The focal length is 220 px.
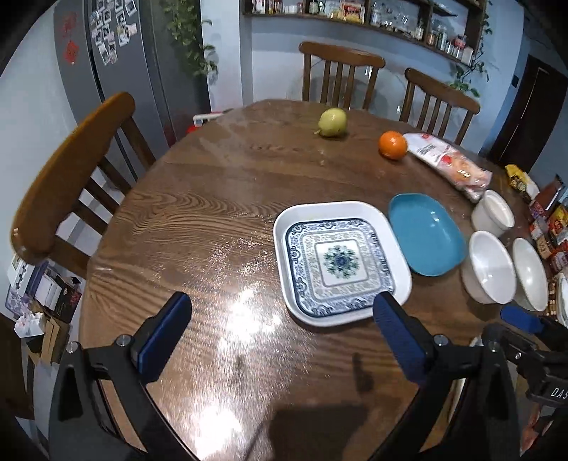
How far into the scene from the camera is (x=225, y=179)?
0.325 meters

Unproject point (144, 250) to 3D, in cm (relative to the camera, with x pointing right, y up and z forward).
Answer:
(-18.7, -2.5, 24.5)

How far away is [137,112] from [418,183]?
4.009ft

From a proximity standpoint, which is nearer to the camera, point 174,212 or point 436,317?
point 436,317

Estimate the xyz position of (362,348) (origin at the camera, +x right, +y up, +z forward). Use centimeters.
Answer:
(7.9, -12.0, 19.0)

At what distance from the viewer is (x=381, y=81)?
3.272ft

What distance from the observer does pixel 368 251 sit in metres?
0.255

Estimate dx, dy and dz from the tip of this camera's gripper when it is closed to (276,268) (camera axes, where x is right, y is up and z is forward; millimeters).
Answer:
(-10, -6, 111)

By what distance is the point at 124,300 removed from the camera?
0.202m

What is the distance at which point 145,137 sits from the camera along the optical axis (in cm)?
93.7

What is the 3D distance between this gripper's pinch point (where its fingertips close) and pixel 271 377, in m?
0.113

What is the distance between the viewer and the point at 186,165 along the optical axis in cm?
34.7

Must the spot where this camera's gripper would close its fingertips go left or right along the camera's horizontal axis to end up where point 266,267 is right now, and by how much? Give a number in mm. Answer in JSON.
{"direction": "left", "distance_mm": 21}

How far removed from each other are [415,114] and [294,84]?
819mm

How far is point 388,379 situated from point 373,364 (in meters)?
0.026

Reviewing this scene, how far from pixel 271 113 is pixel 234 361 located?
1.661 ft

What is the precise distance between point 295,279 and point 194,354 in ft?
0.445

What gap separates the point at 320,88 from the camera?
3.614 ft

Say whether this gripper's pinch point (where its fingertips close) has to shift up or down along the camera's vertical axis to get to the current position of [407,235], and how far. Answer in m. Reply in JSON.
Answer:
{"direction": "up", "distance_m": 0.029}

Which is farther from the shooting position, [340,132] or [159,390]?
[340,132]

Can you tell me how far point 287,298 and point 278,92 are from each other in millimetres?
1409

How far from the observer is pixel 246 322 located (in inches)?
8.05

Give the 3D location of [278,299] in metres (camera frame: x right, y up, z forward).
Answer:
(-0.007, -0.071, 0.220)

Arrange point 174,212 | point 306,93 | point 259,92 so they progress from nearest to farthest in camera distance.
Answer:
point 174,212 < point 306,93 < point 259,92

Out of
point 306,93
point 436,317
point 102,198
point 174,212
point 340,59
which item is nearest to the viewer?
point 436,317

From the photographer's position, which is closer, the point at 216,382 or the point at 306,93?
the point at 216,382

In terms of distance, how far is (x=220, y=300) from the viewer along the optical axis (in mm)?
217
